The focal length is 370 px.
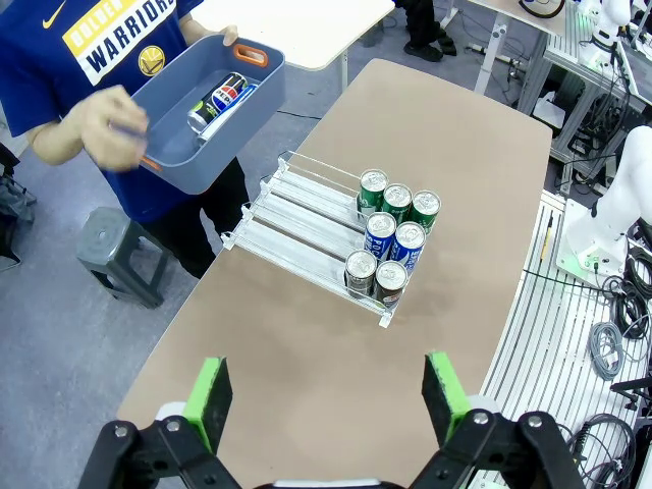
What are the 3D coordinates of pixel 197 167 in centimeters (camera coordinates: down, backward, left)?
(-11.8, -51.4, 19.3)

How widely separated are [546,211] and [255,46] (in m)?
0.893

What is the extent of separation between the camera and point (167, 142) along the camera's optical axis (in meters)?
0.596

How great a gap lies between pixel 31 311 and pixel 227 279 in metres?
1.762

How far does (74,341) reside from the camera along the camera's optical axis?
1536 millimetres

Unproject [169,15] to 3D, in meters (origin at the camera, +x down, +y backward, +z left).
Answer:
(-0.451, -0.570, 0.307)

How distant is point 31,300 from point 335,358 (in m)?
2.004

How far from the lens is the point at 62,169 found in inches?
81.20

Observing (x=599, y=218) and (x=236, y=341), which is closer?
(x=236, y=341)

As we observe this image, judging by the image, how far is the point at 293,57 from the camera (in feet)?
3.502

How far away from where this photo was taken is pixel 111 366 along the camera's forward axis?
1.488 metres

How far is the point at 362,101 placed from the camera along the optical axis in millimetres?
945

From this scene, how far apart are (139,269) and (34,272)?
827 millimetres

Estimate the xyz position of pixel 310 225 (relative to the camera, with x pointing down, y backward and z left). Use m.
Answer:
(-0.045, -0.773, 0.036)

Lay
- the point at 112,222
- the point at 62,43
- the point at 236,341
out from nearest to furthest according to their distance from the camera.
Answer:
1. the point at 62,43
2. the point at 236,341
3. the point at 112,222

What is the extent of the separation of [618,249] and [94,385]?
7.002 feet

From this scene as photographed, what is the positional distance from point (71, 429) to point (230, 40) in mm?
1824

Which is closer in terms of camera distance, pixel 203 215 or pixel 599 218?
pixel 599 218

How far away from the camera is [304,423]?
0.606m

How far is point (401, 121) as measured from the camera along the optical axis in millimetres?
907

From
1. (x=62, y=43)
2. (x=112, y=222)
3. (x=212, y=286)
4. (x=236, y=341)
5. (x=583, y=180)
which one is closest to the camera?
(x=62, y=43)

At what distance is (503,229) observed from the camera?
762mm

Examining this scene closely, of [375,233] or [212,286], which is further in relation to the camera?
[212,286]
